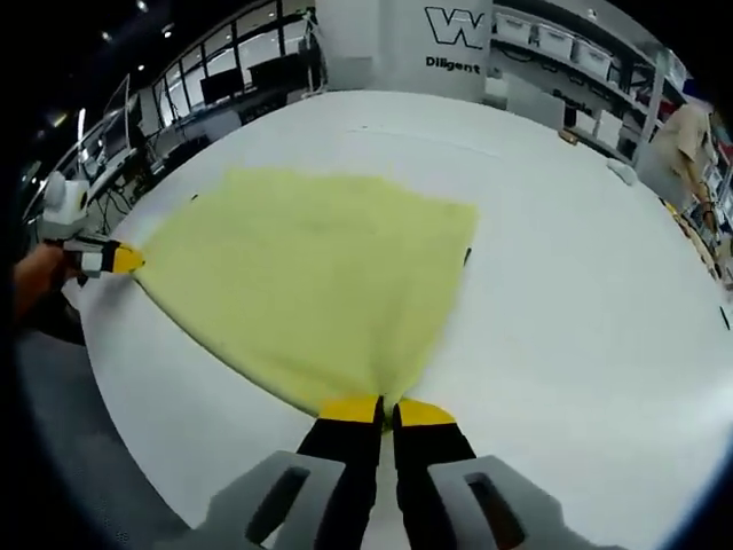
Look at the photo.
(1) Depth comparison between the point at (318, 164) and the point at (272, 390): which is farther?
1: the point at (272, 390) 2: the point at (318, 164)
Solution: 2
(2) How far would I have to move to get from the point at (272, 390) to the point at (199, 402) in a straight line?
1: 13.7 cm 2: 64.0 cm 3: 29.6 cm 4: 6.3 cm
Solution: 4
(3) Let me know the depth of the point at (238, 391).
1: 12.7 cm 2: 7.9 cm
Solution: 1
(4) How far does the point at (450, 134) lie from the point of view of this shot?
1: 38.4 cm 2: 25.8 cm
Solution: 1
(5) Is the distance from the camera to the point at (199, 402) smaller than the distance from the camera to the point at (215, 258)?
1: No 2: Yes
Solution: 2
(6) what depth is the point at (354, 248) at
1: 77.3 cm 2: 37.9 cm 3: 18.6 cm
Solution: 3
